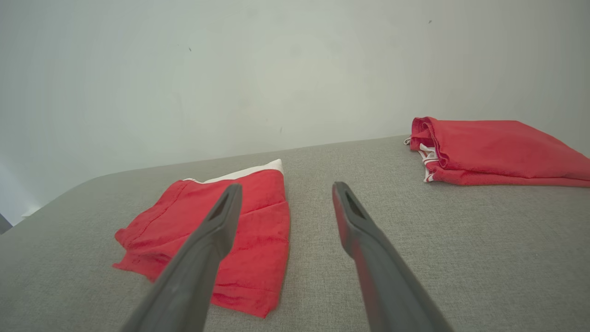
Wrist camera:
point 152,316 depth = 0.053 m.
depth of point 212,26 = 0.537 m.
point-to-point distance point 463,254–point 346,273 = 0.109 m.
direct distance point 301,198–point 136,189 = 0.343 m.
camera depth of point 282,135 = 0.650 m.
